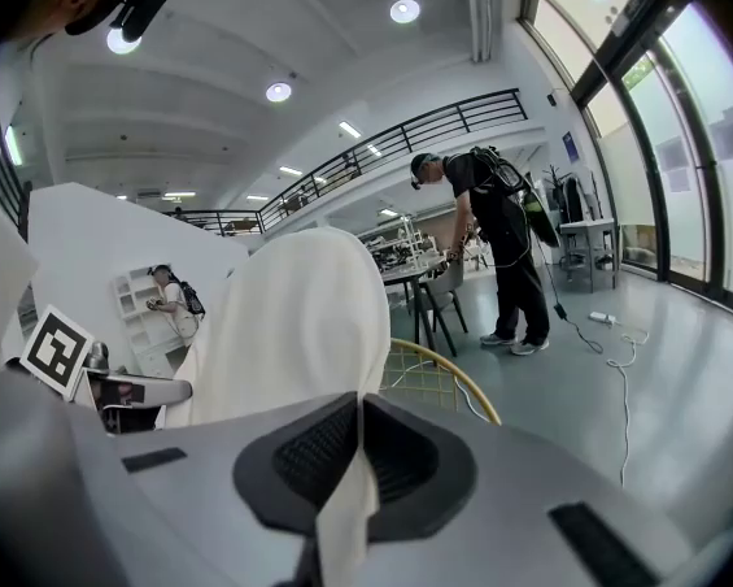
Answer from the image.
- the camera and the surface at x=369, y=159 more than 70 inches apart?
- yep
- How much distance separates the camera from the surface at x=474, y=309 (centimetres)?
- approx. 218.7 centimetres
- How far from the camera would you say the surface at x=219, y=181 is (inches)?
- approx. 202.7 inches
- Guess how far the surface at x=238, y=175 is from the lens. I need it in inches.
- approx. 206.9 inches
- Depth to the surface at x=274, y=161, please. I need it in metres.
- approx. 5.028 metres
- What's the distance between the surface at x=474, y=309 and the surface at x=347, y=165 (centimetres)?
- approx. 411.5 centimetres
